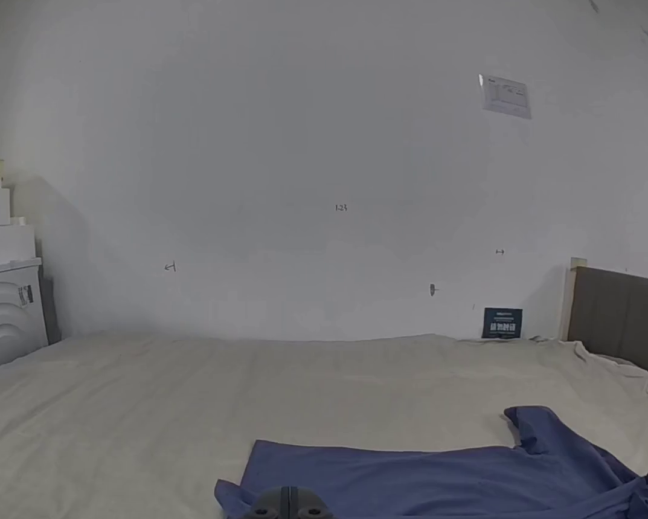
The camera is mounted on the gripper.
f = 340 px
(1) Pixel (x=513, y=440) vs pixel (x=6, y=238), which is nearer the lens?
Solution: pixel (x=513, y=440)
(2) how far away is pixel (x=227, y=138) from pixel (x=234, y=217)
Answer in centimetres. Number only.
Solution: 29.9
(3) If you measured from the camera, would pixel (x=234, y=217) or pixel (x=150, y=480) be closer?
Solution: pixel (x=150, y=480)
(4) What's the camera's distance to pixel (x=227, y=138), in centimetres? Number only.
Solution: 119.9
